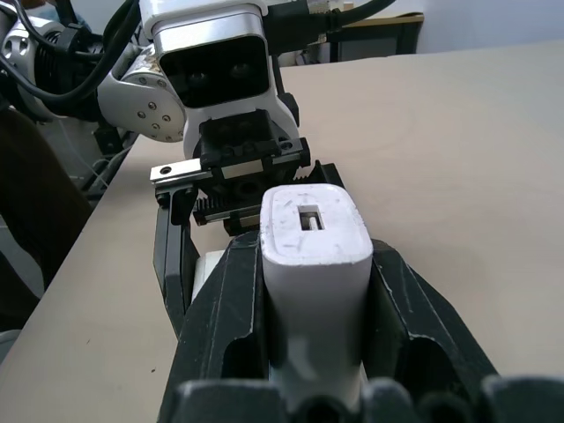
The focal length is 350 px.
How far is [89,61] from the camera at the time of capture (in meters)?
0.220

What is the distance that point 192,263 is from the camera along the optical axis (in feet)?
0.451

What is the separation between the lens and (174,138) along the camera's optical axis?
250mm

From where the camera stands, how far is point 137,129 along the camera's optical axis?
0.815ft

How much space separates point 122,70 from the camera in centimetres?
23.1

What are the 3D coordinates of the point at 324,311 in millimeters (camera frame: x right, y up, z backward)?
(9, -20, -68)

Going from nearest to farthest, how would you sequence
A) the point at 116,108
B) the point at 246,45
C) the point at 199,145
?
the point at 246,45
the point at 199,145
the point at 116,108

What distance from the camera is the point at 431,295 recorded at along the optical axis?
0.066 m

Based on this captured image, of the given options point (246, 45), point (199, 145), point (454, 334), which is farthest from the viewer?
point (199, 145)

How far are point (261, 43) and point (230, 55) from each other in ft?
0.040

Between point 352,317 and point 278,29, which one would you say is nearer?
point 352,317

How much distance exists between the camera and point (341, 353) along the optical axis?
0.244 ft

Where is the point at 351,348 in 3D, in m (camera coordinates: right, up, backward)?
(0.016, -0.030, -0.074)

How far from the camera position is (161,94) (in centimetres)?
22.5

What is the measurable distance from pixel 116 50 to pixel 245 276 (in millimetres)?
120

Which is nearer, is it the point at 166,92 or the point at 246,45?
the point at 246,45

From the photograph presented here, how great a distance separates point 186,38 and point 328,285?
97 millimetres

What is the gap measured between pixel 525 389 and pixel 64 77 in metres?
0.273

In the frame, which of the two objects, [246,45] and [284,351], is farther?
[246,45]

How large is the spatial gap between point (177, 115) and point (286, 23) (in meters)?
0.124

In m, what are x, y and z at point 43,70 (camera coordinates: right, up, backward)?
(-0.153, 0.092, -0.226)

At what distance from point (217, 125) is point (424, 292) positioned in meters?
0.125

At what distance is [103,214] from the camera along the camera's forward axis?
0.823ft
